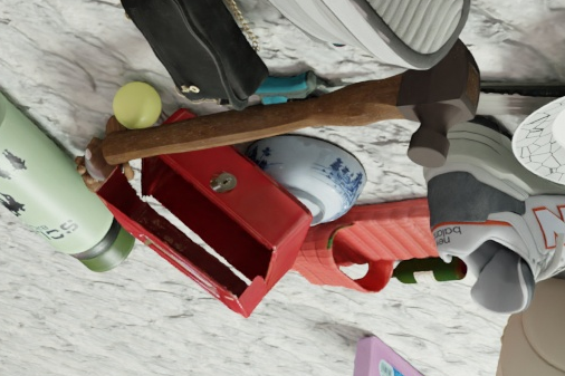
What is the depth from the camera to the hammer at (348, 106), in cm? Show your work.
Edges: (103, 170), (479, 70)
Real size across the line of sight ≈ 28.6 cm
Size in pixels = √((479 - 103)² + (170 - 70)²) = 389 px
Focal length ≈ 1020 px
Depth = focal length · real size / size in pixels = 1020 · 28.6 / 389 = 75.0 cm
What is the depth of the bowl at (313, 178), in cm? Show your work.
Edges: (262, 139), (339, 218)
Real size across the line of sight ≈ 9.8 cm
Size in pixels = √((339 - 262)² + (218 - 139)²) = 110 px
Depth = focal length · real size / size in pixels = 1020 · 9.8 / 110 = 90.9 cm
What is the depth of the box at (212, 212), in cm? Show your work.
Edges: (112, 172), (263, 299)
Real size across the line of sight ≈ 17.3 cm
Size in pixels = √((263 - 112)² + (299 - 172)²) = 197 px
Depth = focal length · real size / size in pixels = 1020 · 17.3 / 197 = 89.6 cm
